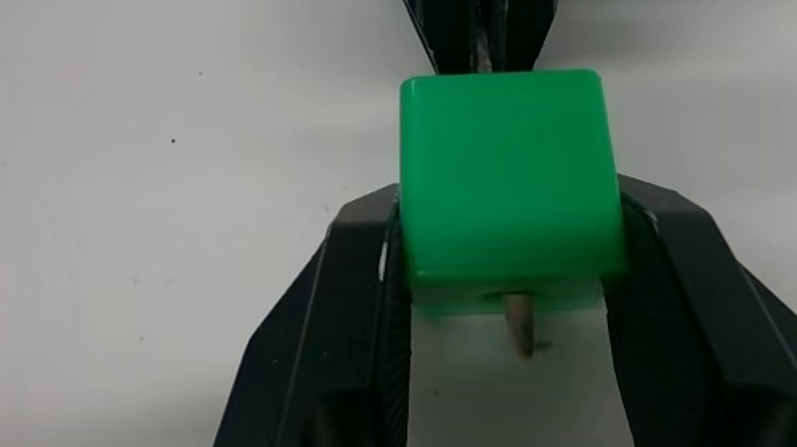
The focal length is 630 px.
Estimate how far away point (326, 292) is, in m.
0.067
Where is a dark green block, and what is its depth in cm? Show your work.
Location: (507, 173)
Endpoints: (399, 197), (617, 185)
Span in the image = sqrt((617 - 399)**2 + (197 - 185)**2) = 218 px
True span ~ 2.7 cm
Depth = focal length * true span / span in the image = 630 * 2.7 / 218 = 7.8 cm
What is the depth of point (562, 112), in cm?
8.2
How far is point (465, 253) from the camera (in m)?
0.076
